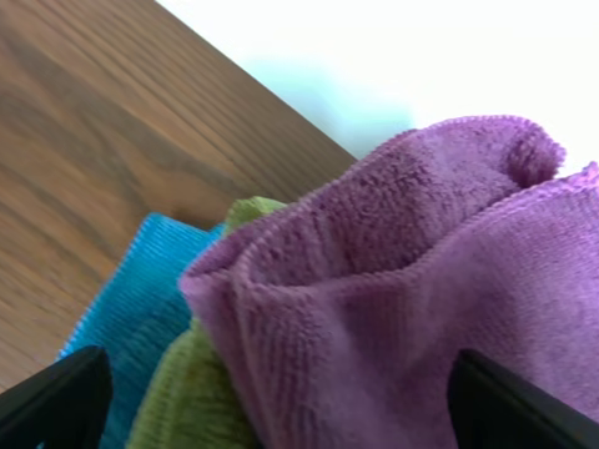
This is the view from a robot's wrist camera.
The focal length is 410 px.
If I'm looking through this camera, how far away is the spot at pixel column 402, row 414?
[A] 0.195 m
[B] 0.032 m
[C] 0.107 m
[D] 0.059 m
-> C
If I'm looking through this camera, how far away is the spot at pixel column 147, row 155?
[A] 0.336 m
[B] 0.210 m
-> B
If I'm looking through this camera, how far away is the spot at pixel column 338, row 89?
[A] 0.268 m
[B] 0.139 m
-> A
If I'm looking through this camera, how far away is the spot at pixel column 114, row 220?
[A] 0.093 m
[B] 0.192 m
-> B
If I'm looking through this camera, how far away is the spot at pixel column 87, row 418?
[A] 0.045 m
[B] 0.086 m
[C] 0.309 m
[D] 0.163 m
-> B
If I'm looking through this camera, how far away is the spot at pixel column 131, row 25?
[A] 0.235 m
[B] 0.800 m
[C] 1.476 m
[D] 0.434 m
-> A
